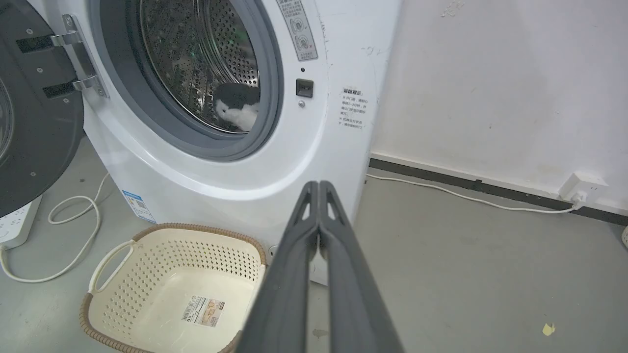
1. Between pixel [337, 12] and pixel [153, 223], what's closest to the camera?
pixel [337, 12]
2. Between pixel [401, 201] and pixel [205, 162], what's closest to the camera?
pixel [205, 162]
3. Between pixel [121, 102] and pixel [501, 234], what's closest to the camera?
pixel [121, 102]
